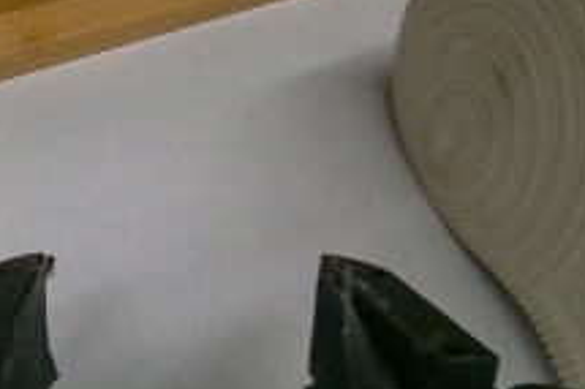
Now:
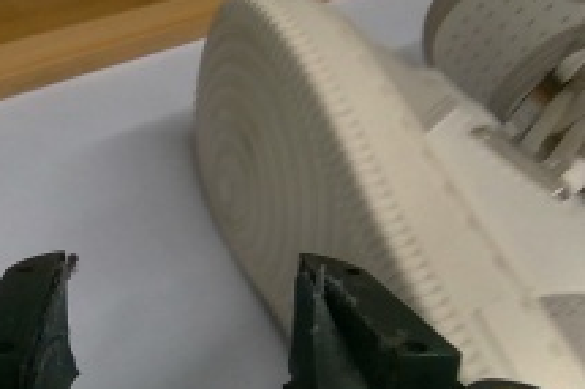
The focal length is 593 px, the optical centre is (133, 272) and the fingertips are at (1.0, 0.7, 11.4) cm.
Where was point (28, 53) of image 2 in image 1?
out of view
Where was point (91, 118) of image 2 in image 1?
[266, 56]
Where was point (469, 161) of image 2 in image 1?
out of view
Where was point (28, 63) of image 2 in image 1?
out of view
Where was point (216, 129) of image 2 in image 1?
[441, 65]
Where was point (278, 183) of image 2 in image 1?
[550, 126]
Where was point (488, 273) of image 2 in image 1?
out of view
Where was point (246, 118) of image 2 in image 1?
[502, 46]
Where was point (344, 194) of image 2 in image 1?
out of view
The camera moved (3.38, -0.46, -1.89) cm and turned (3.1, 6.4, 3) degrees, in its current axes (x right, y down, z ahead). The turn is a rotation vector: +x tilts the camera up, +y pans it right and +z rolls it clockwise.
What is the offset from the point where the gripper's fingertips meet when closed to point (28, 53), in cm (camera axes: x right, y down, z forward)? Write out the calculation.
In image 1: out of view, so can't triangulate
Depth by eye ≈ 23.2 cm
Right of the camera = (x − centre x) × depth ÷ focal length = (28 − 133) × 23.2 ÷ 593 = -4.1 cm
Down from the camera = (y − centre y) × depth ÷ focal length = (53 − 272) × 23.2 ÷ 593 = -8.6 cm
From the fingertips = (right, down, depth) − fingertips = (-4.1, -8.6, 23.2) − (1.0, 0.7, 11.4) = (-5.1, -9.3, 11.8) cm
If I closed now, would that point be between the fingertips? no
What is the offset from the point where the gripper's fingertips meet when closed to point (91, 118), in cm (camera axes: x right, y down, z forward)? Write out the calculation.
In image 1: (266, 56)
Lens distortion: small
With the camera's turn undone = (266, 56) rotated by (-3.1, -6.4, -3) degrees = (186, 90)
Disparity in x = 186 − 91 = 95 px
Pixels from centre = 186 − 133 = 53 px
Depth = (focal length × move right − pixels from centre × move ahead) ÷ disparity = (593 × 3.38 − 53 × (-1.89)) ÷ 95 = (2004.34 − (-100.17)) ÷ 95 = 2104.51 ÷ 95 = 22.2 cm
Right of the camera = (x − centre x) × depth ÷ focal length = (91 − 133) × 22.2 ÷ 593 = -1.6 cm
Down from the camera = (y − centre y) × depth ÷ focal length = (118 − 272) × 22.2 ÷ 593 = -5.8 cm
From the fingertips = (right, down, depth) − fingertips = (-1.6, -5.8, 22.2) − (1.0, 0.7, 11.4) = (-2.6, -6.5, 10.8) cm
If I closed now, would that point be between the fingertips? no
